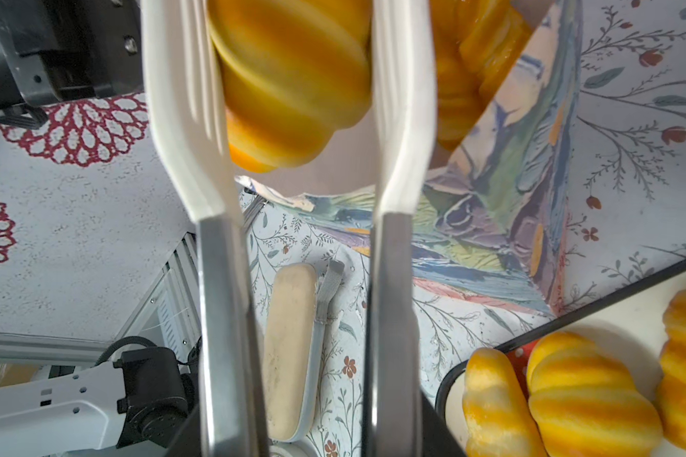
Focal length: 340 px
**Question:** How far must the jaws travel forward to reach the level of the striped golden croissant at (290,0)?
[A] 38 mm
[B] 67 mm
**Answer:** A

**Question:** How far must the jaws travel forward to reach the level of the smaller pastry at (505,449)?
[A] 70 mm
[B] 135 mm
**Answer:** A

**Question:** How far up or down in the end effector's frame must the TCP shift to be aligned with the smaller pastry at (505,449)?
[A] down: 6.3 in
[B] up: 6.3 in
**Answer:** A

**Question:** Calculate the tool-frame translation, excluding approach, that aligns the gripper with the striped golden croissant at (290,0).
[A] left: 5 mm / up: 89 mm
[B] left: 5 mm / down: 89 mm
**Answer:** A

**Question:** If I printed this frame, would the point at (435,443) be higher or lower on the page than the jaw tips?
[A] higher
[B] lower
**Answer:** B

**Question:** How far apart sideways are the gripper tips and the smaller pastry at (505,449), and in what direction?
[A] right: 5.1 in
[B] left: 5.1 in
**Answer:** A

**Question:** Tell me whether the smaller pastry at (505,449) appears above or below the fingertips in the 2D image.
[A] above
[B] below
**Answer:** B

